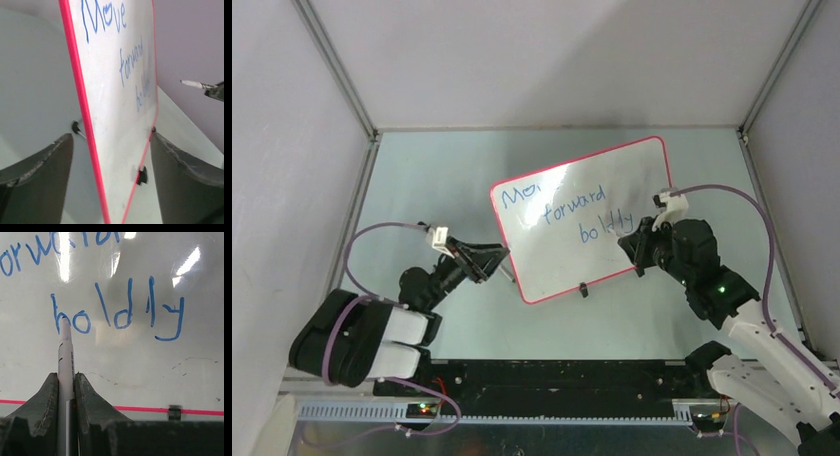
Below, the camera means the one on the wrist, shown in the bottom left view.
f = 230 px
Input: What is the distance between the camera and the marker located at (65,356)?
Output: 13.6 cm
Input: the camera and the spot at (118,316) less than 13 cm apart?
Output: no
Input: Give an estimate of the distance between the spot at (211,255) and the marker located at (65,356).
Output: 15.4 cm
